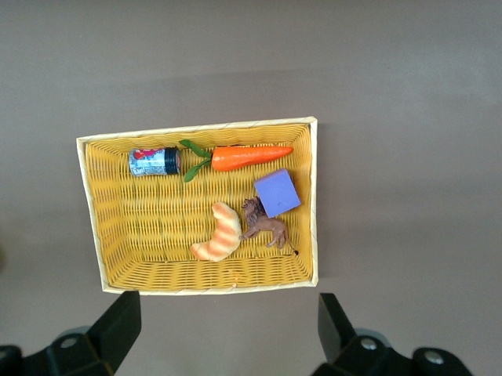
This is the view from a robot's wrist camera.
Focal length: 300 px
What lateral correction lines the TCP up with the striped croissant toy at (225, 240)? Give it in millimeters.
Left: 35 mm.
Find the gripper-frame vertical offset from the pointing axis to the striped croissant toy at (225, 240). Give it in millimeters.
Down: 76 mm.
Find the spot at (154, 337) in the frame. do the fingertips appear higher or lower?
Higher.
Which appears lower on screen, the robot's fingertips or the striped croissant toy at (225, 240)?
The robot's fingertips.
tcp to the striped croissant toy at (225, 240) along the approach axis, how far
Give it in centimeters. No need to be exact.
37 cm.
